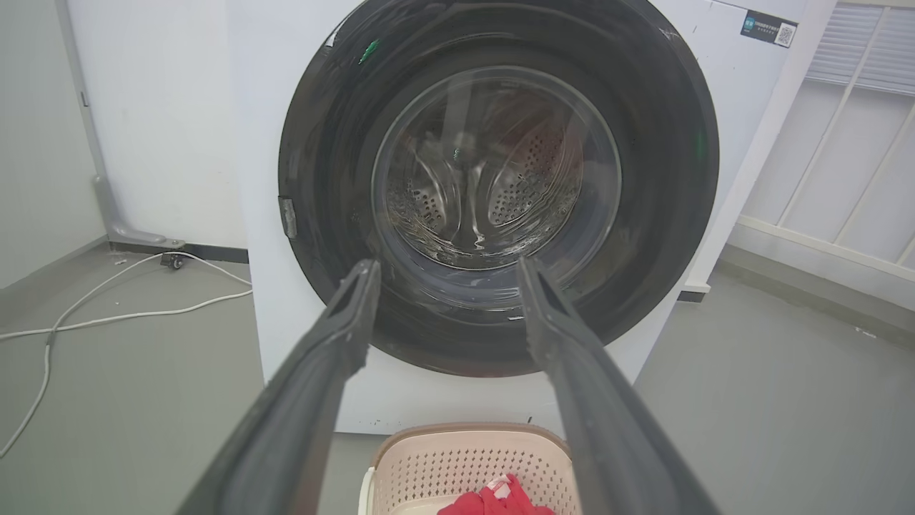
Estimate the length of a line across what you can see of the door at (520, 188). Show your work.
Physical size: about 47.9 cm
Opposite edges: (279, 188), (715, 188)
Size in pixels = 715 - 279 = 436 px
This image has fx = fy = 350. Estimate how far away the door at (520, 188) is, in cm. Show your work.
Depth = focal length * physical size / size in pixels = 350 * 47.9 / 436 = 38.5 cm
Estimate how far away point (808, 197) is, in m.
1.46
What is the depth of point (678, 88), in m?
0.34
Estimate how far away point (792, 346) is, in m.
1.08
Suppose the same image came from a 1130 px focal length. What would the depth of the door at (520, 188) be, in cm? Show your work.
Depth = focal length * physical size / size in pixels = 1130 * 47.9 / 436 = 124.1 cm
